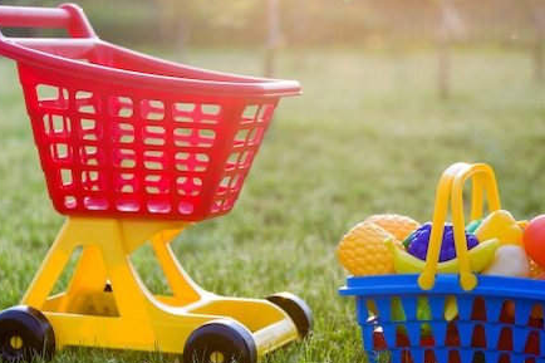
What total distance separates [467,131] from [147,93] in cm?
540

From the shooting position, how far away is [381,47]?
19473 millimetres

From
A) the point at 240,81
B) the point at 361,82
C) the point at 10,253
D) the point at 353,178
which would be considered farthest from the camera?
the point at 361,82

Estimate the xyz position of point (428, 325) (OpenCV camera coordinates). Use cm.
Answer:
(43, 40, 252)

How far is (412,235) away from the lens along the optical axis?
8.69 feet

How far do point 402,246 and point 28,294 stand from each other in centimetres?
110

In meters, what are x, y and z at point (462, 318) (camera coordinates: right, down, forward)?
(0.50, 0.36, 2.39)

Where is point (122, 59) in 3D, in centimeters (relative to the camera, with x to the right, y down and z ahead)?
(-49, -40, 304)

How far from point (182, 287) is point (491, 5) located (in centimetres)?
1786

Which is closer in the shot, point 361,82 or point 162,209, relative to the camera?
point 162,209

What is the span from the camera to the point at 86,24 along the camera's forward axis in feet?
10.2

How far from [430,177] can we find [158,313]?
336 cm

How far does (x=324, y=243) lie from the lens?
418 centimetres

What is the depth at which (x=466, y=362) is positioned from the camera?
2432 millimetres

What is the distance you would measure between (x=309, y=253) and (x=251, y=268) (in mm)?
419

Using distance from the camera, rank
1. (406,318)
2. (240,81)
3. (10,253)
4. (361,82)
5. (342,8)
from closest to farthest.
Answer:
1. (406,318)
2. (240,81)
3. (10,253)
4. (361,82)
5. (342,8)

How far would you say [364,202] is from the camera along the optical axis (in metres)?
5.05

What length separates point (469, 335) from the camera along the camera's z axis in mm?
2404

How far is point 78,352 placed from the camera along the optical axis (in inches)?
105

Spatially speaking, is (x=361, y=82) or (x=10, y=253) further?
(x=361, y=82)

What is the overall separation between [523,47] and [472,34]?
1163 mm

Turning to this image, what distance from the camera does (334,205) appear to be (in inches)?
194

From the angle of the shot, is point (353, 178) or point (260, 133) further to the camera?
point (353, 178)
